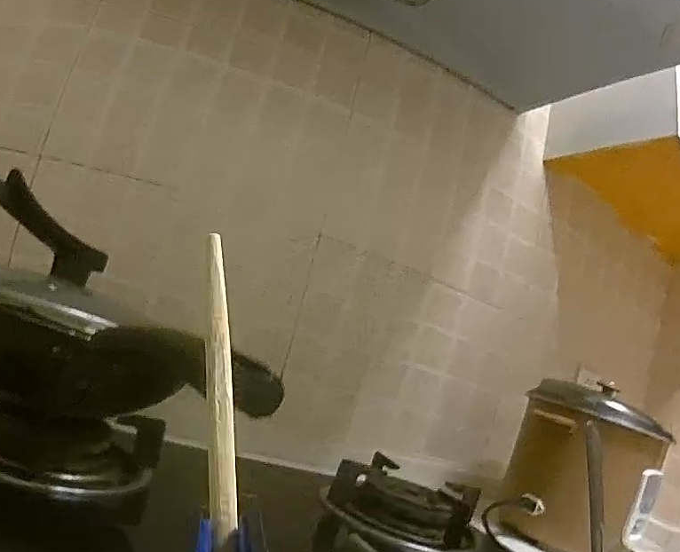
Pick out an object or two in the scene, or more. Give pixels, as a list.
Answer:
- thin pale wooden chopstick (220,377)

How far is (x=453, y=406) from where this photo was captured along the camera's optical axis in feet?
3.202

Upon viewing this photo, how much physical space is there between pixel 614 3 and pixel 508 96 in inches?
14.84

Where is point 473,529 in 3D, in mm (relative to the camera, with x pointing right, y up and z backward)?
(191, -323, -658)

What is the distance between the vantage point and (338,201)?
89.1 cm

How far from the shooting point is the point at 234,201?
0.821 m

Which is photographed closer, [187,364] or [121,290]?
[187,364]

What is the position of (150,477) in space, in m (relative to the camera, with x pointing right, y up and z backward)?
(-0.187, -0.198, -0.493)

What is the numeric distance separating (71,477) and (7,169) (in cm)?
50.5

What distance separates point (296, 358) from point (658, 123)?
76.6cm

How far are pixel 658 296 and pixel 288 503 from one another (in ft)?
3.791

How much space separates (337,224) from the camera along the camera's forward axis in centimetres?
88.8

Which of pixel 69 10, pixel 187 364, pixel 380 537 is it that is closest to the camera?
pixel 187 364

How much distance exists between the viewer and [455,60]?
3.182 feet

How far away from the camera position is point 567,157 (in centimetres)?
103.2

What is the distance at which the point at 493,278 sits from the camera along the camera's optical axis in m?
1.017

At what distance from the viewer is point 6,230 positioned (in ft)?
2.232

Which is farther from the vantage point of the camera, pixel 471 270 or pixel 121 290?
pixel 471 270
